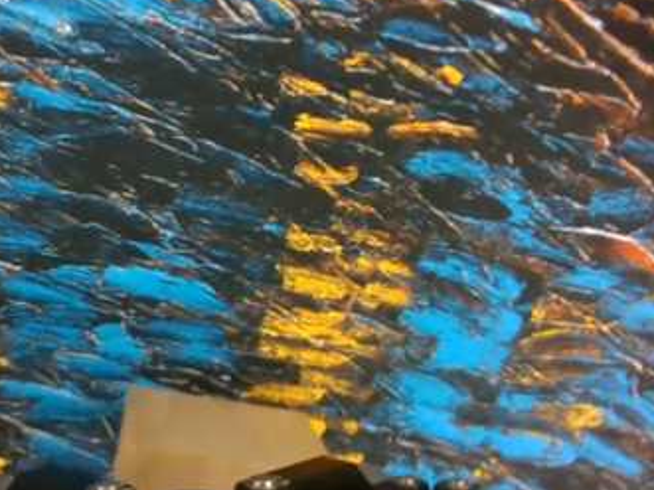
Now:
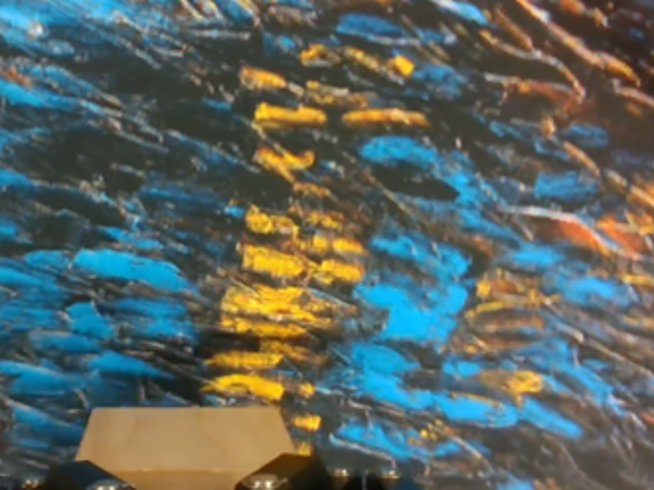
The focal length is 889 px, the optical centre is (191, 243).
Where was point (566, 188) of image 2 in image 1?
[622, 207]
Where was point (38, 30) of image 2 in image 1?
[67, 29]
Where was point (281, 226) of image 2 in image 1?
[323, 245]
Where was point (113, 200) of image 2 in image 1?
[145, 213]
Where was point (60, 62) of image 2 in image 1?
[89, 63]
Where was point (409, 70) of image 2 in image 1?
[458, 79]
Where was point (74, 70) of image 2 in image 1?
[104, 72]
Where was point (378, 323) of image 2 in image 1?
[426, 351]
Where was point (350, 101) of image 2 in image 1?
[397, 112]
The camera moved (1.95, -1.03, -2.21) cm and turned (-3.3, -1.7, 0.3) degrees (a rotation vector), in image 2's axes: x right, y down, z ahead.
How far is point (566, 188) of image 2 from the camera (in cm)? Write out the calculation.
Same point in image 1: (622, 207)
Lens distortion: small
Without the rotation = (622, 207) rotated by (3.3, 1.7, -0.3) degrees = (657, 152)
Disparity in x = 657 - 566 = 91 px
Pixels from centre = 657 - 191 = 466 px
Depth = (focal length · move right - pixels from centre · move ahead) / disparity = (889 · 1.95 - 466 · (-2.21)) / 91 = (1733.55 - (-1029.86)) / 91 = 2763.41 / 91 = 30.4 cm
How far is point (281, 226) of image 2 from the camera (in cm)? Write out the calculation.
Same point in image 1: (323, 245)
Lens distortion: small
Without the rotation = (323, 245) rotated by (3.3, 1.7, -0.3) degrees = (350, 193)
Disparity in x = 350 - 281 = 69 px
Pixels from centre = 350 - 191 = 159 px
Depth = (focal length · move right - pixels from centre · move ahead) / disparity = (889 · 1.95 - 159 · (-2.21)) / 69 = (1733.55 - (-351.39)) / 69 = 2084.94 / 69 = 30.2 cm
